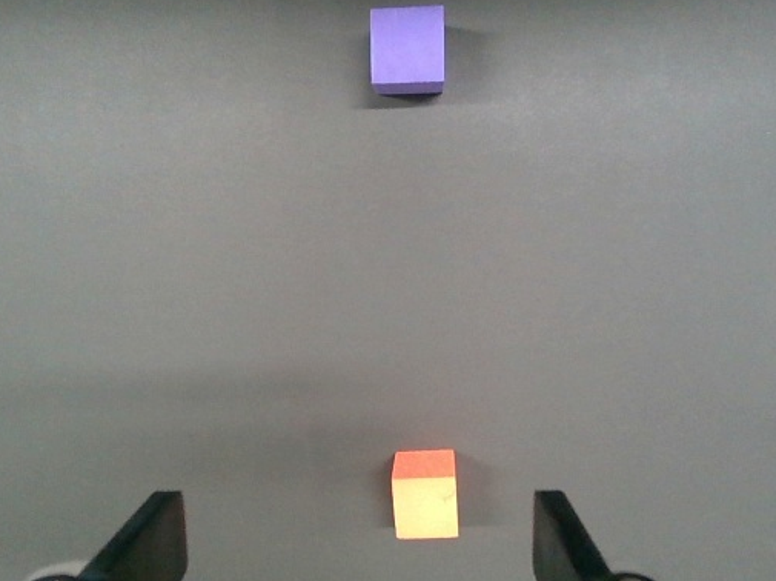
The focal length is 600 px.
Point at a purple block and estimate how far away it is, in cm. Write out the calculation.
Pixel: (404, 34)
Endpoints: (371, 50), (443, 50)
Size in pixels = 443 − 371 = 72 px
Real size ≈ 6.0 cm
Depth = focal length × real size / size in pixels = 600 × 6.0 / 72 = 50.0 cm
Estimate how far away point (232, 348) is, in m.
0.609
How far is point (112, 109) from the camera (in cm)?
57.2
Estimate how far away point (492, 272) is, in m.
0.575
